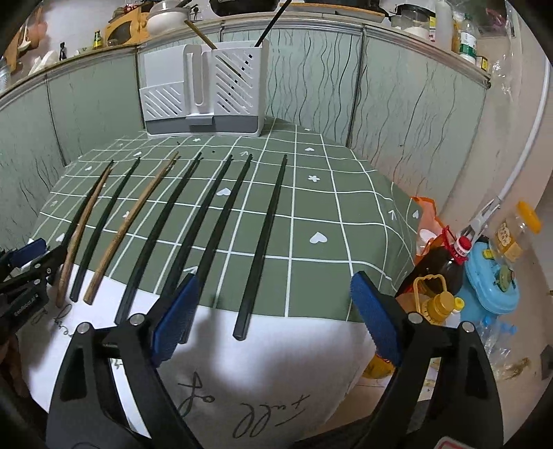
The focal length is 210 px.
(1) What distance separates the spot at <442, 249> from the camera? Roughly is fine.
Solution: About 394mm.
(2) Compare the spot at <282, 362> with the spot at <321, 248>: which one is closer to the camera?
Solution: The spot at <282, 362> is closest.
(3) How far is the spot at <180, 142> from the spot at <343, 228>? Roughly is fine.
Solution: Approximately 302mm.
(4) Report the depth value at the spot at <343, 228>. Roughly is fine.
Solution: About 192mm from the camera.
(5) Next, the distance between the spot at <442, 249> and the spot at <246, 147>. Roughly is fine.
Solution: About 494mm apart.
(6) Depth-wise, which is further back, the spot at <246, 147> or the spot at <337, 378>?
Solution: The spot at <246, 147> lies farther out.
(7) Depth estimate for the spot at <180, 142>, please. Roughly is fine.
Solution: 328mm.
